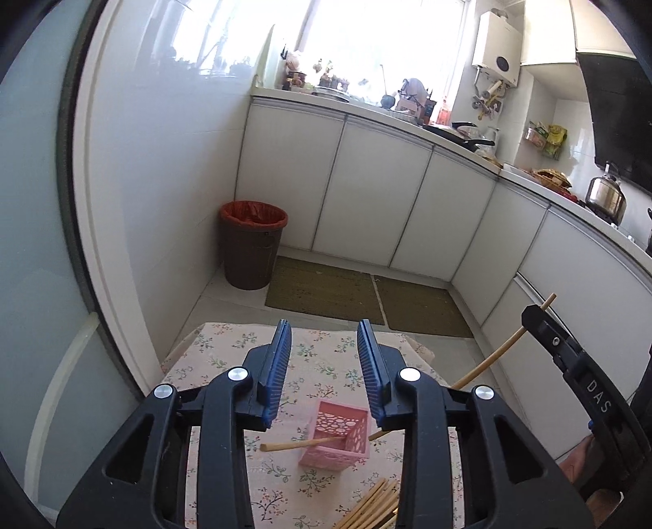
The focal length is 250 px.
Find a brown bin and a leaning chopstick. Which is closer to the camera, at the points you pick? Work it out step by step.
Brown bin: at (251, 248), depth ≈ 88.4 cm
Leaning chopstick: at (304, 444), depth ≈ 21.0 cm
Depths: 21.0 < 88.4
Closer to the camera: leaning chopstick
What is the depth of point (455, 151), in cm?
93.3
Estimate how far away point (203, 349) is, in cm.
41.4
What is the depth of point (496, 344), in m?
0.862
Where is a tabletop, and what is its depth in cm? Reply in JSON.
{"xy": [204, 358], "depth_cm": 39.9}
